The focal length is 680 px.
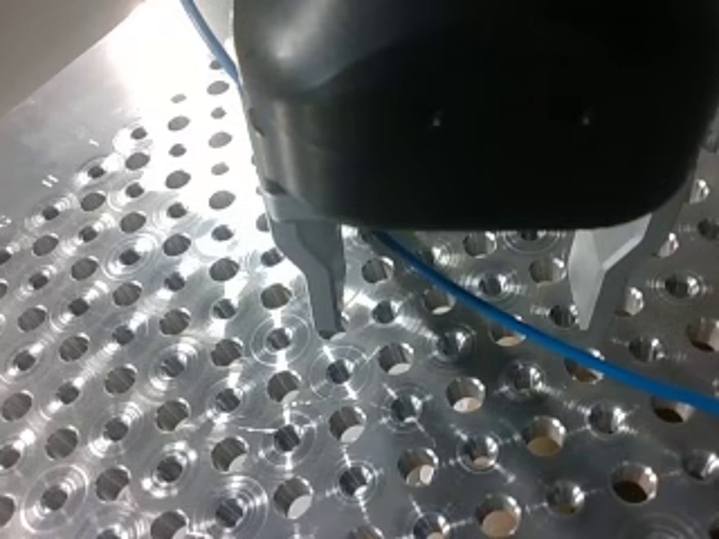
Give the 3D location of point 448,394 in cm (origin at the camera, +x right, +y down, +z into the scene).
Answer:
(2.1, 2.9, 15.9)

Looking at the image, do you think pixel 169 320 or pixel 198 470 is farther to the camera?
pixel 169 320

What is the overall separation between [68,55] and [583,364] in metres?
0.241

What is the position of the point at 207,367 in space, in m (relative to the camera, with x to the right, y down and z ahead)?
(-0.039, 0.025, 0.179)

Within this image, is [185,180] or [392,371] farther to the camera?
[185,180]

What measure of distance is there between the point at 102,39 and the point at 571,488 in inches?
9.96

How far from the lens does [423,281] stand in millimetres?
179

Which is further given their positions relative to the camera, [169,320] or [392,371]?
[169,320]

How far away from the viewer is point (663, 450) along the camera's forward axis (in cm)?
13.8

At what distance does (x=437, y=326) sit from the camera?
17.0 centimetres

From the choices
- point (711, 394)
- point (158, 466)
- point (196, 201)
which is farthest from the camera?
point (196, 201)

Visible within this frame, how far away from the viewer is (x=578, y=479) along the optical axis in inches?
5.48

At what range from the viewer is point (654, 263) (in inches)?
6.54

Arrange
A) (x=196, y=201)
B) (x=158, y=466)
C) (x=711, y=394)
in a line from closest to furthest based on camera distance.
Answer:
(x=711, y=394) → (x=158, y=466) → (x=196, y=201)

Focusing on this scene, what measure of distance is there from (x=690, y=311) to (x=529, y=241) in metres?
0.044

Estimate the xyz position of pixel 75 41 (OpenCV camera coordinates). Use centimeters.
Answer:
(-11.7, -9.4, 29.5)

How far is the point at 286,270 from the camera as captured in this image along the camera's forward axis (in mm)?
193

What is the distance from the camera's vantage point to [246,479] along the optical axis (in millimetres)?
157

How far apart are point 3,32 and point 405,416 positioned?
265 mm

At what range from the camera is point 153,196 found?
22.4 cm

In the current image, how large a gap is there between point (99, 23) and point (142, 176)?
0.105 metres

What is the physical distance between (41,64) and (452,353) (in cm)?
22.1

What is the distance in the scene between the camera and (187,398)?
174mm
